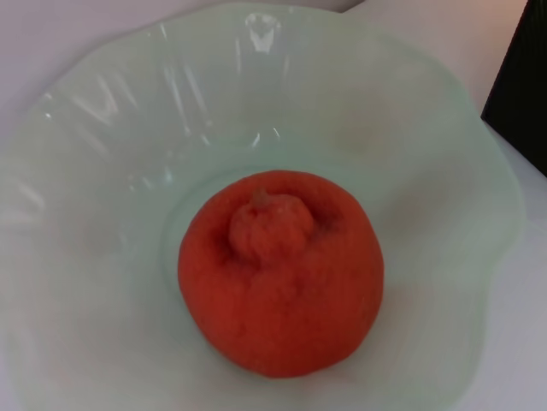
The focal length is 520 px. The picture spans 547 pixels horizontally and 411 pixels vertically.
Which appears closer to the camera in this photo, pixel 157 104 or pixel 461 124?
pixel 461 124

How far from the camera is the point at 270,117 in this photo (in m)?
0.29

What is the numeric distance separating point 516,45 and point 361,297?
136 mm

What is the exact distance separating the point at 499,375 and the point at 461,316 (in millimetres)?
43

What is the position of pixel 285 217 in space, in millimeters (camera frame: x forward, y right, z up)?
(188, 6, -4)

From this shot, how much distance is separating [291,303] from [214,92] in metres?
0.14

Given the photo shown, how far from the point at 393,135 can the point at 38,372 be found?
185 millimetres

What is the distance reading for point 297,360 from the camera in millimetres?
191

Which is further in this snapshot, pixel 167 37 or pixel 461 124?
pixel 167 37

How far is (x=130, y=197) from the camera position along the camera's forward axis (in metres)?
0.27

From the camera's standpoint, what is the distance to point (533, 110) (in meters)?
0.25

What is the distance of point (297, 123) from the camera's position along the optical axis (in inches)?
11.15

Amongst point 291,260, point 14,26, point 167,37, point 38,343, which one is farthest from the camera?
point 167,37

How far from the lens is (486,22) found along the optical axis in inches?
12.82

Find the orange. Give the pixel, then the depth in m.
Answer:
[282, 274], 0.184 m

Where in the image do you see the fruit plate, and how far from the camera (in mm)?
(479, 197), 213 mm

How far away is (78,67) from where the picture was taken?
253 millimetres

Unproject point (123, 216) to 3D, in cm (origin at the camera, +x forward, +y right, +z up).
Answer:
(26.3, -7.3, -0.4)

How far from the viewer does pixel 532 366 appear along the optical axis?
224 millimetres
